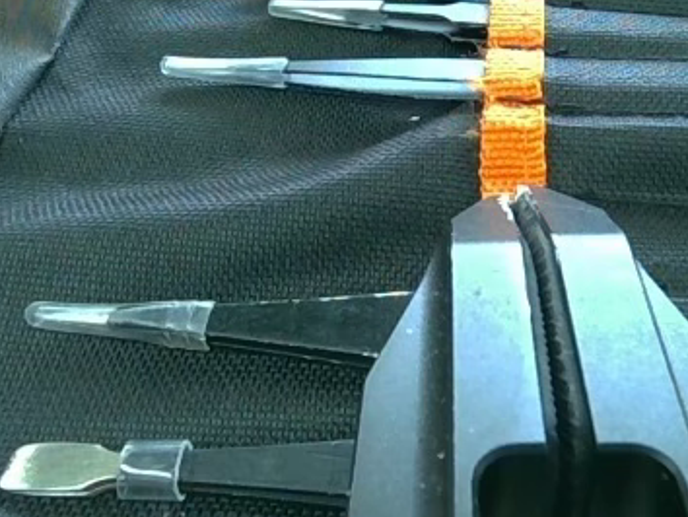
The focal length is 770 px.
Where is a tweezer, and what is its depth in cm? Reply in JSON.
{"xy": [440, 80], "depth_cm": 13.8}
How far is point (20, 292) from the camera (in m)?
0.115
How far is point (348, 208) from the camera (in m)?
0.121
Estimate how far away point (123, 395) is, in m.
0.107
